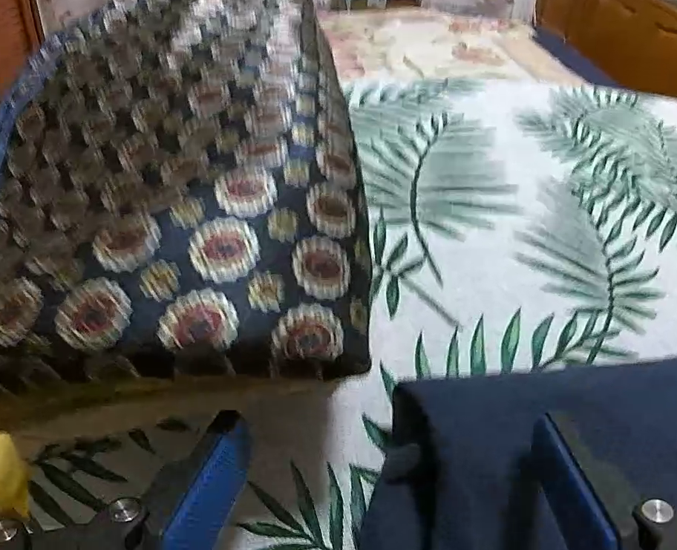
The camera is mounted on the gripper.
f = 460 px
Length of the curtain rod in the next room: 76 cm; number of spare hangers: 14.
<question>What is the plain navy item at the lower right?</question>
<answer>It is a piece of dark navy cloth.</answer>
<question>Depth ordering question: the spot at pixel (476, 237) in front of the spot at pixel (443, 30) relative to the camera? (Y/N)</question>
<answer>Y</answer>
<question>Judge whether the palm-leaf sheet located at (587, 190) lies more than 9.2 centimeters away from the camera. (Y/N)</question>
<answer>Y</answer>
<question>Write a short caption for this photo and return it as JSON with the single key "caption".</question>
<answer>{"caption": "Dark fabrics on a white cloth printed with green leaves, seen from above a gripper"}</answer>
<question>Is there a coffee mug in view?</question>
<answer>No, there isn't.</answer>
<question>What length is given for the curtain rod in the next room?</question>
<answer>The curtain rod's length is given as 76 cm.</answer>
